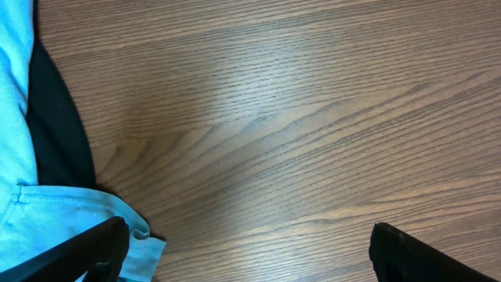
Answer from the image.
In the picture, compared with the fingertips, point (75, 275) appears lower.
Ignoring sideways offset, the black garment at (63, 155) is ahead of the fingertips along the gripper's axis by 130 millimetres.
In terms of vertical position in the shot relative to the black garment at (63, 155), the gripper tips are further down.
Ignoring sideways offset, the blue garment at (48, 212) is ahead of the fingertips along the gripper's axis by 99 millimetres.
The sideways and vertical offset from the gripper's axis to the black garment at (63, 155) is 171 millimetres left and 41 millimetres down.
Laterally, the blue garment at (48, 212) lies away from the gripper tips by 177 millimetres left.
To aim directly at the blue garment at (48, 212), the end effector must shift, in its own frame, down.
